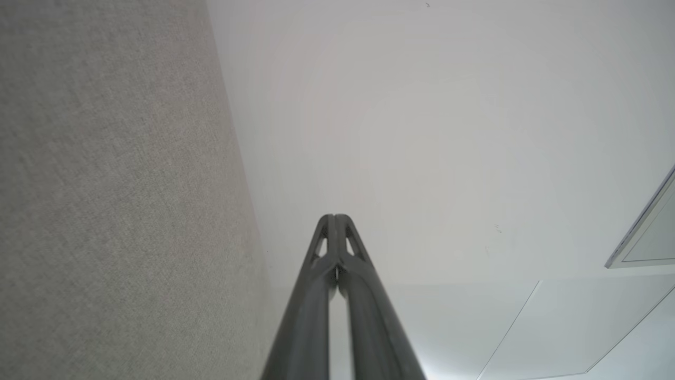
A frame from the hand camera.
Q: From where the camera is, is the spot at pixel <49, 348> the more distant one compared to the spot at pixel <171, 197>? Write 1 for yes and 0 for no.
A: 0
Q: What's the range from the camera to the spot at pixel <66, 98>?
A: approximately 13.7 cm
Q: Compute the norm of the vector from the spot at pixel <234, 285> to the spot at pixel <66, 98>.
A: approximately 27.6 cm
